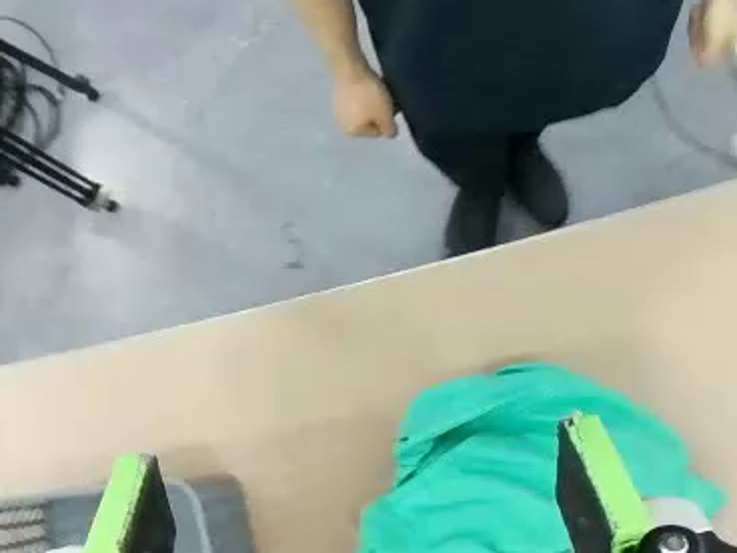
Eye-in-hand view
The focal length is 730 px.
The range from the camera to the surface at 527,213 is 143.2 cm.
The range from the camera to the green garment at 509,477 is 48.7 cm.
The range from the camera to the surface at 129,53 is 166.1 cm.
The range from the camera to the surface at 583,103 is 73.2 cm.
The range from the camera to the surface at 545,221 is 140.7 cm.
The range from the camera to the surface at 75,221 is 161.7 cm.
